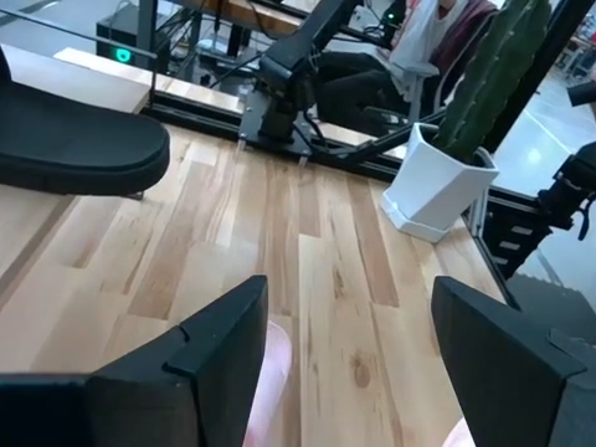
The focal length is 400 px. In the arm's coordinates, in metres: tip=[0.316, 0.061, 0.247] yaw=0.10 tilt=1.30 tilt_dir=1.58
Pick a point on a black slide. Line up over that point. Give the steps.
Black slide: at (11, 135)
Spot straight below the gripper: below the image
Error right in the image ≈ -0.189 m
Error up in the image ≈ 0.158 m
Image right, in the arm's axes = (cos(yaw), sin(yaw)) = (cos(0.10), sin(0.10)) = (0.995, 0.100)
Image up, in the arm's axes = (-sin(yaw), cos(yaw)) = (-0.100, 0.995)
Move = error right · image right + error up · image up = -0.189 · (0.995, 0.100) + 0.158 · (-0.100, 0.995) = (-0.204, 0.138) m
New position = tip + move = (0.316, 0.061) + (-0.204, 0.138) = (0.112, 0.199) m
Distance to move = √((-0.204)² + 0.138²) = 0.246 m
Lined up before moving (within 0.02 m)? 0.246 ≥ 0.02, so no
